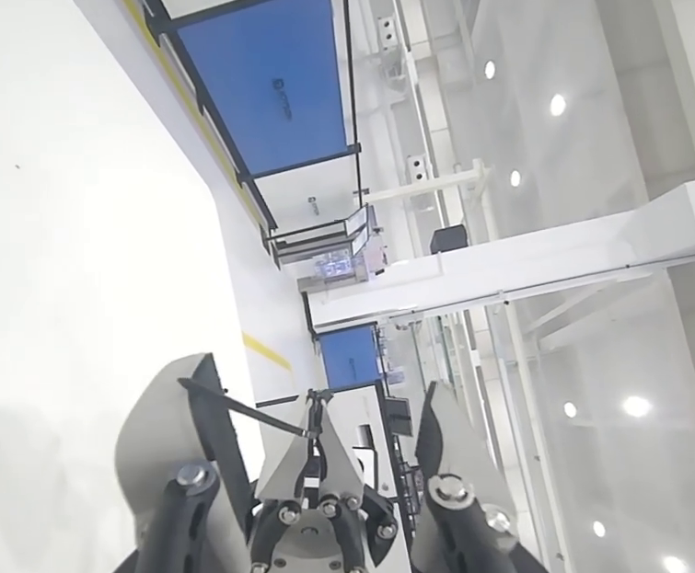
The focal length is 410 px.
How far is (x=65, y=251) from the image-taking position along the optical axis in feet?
0.951

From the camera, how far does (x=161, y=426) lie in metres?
0.093

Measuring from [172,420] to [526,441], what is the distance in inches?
193.76

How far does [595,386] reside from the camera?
3893mm

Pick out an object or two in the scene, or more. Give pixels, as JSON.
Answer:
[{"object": "zip tie", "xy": [247, 412]}]

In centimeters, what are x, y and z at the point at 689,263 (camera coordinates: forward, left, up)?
(336.2, -257.0, 11.3)

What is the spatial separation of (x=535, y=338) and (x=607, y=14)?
2.780m

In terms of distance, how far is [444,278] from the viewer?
353.2 cm

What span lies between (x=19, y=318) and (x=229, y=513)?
0.225 meters

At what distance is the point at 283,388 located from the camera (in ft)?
7.843

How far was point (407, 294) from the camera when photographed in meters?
3.530

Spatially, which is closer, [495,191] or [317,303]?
[317,303]

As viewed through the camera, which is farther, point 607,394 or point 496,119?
point 496,119

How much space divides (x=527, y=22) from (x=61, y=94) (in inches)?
203.96

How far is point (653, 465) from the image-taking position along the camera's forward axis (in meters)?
3.356

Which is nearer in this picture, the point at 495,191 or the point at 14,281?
the point at 14,281

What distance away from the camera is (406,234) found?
4722mm

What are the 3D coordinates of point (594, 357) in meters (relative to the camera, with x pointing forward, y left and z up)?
(3.943, -2.309, -0.722)
